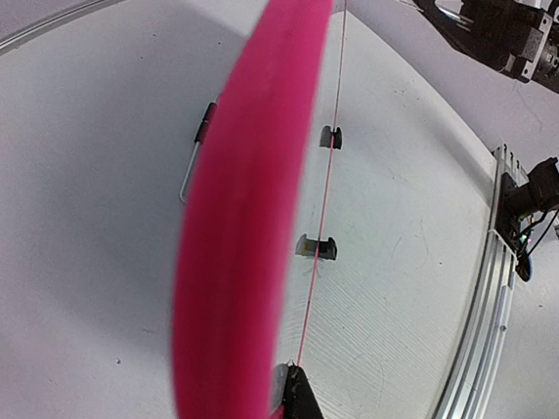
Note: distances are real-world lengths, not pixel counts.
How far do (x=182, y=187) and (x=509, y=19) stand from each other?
0.337 m

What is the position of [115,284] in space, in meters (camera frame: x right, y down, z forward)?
(-0.141, 0.065, 0.258)

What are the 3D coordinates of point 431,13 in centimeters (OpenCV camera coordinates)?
(11.8, -15.2, 20.8)

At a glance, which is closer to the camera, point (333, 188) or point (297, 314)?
point (297, 314)

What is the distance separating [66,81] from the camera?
31.3 cm

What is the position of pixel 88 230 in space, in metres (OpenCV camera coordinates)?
(-0.172, 0.019, 0.265)

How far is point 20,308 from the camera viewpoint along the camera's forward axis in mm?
211

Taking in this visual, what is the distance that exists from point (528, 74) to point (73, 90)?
450mm

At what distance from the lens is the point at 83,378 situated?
21.3cm

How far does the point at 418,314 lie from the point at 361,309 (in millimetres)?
94

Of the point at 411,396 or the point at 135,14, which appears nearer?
the point at 411,396

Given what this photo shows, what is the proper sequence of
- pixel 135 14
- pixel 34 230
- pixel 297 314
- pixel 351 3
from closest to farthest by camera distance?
pixel 34 230
pixel 297 314
pixel 135 14
pixel 351 3

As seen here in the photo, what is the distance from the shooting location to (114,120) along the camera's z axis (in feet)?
1.050

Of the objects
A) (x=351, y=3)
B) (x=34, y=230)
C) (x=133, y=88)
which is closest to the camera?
(x=34, y=230)

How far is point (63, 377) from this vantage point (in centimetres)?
20.5

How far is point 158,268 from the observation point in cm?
28.0

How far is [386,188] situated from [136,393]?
1.291 feet

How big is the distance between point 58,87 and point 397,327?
48.6cm

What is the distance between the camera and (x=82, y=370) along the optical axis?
0.706ft

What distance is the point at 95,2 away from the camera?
15.13 inches

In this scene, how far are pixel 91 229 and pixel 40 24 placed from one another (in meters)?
0.326

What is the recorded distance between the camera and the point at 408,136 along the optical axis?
0.536 metres
